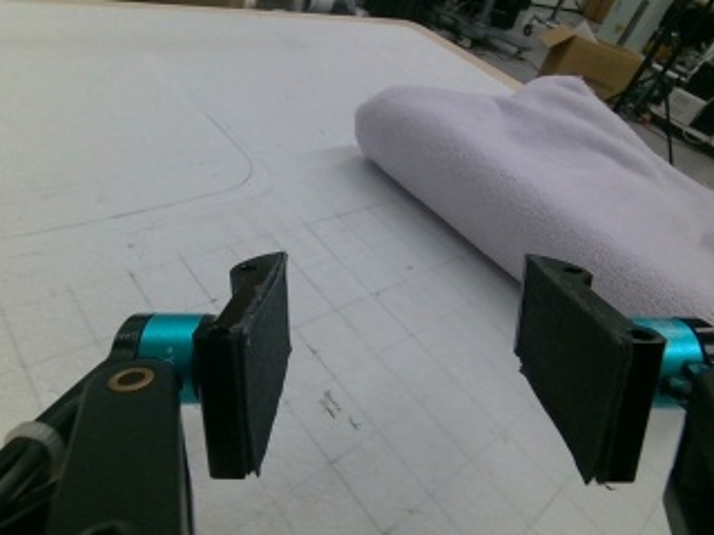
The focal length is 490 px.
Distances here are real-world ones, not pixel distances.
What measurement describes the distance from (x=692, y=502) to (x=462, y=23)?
348.3cm

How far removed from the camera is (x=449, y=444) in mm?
157

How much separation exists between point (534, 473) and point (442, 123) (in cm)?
15.8

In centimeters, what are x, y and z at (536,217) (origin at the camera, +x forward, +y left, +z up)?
(20.9, -7.8, 2.2)

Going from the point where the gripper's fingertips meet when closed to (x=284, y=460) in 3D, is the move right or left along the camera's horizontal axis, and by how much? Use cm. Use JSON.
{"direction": "left", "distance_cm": 3.0}

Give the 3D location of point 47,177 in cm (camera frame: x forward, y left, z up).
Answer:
(19.7, 12.7, 3.7)

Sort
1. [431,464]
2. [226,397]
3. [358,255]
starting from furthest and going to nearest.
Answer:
[358,255], [431,464], [226,397]

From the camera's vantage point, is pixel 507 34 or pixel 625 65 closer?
pixel 625 65

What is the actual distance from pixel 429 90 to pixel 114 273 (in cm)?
18.1

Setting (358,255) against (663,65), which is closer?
(358,255)

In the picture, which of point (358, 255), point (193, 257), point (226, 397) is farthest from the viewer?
point (358, 255)

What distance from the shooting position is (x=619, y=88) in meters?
2.504

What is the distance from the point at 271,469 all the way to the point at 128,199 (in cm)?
12.9

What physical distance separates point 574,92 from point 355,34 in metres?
0.238

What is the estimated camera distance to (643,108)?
2649mm

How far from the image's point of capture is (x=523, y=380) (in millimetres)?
187

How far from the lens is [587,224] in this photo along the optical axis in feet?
0.665

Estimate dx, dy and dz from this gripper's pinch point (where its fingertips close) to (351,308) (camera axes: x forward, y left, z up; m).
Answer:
(0.076, 0.012, -0.009)

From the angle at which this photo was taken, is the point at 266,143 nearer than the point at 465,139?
No

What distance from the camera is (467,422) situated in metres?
0.165

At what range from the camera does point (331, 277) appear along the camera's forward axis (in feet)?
0.656

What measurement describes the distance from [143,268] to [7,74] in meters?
0.158

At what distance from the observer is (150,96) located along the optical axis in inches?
10.57

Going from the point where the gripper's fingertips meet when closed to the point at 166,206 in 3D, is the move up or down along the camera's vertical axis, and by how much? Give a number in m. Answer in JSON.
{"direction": "up", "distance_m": 0.033}

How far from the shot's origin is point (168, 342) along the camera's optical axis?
79 mm

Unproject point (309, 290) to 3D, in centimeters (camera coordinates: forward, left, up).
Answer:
(19.1, 1.9, -0.9)

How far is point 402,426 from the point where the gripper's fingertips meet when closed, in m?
0.062
